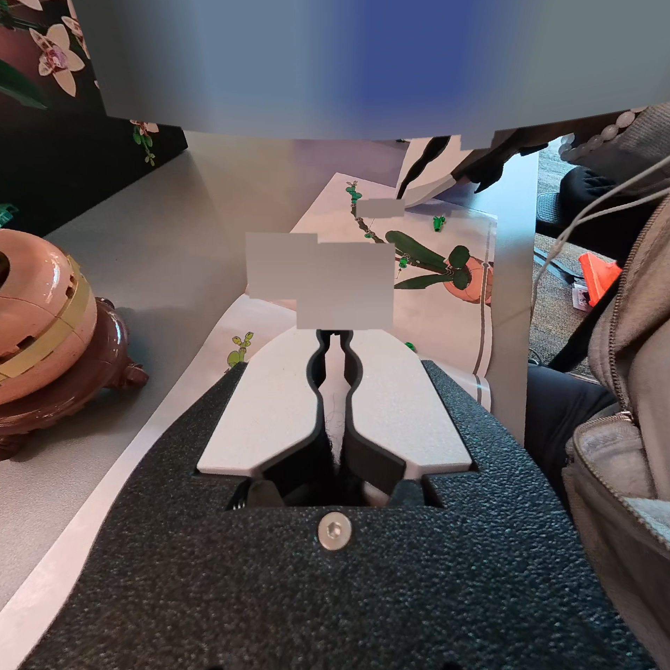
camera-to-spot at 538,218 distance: 31 centimetres
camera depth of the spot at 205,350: 18 centimetres
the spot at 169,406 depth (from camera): 16 centimetres
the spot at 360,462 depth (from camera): 7 centimetres
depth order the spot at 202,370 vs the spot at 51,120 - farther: the spot at 51,120
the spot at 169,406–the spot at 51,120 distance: 22 centimetres
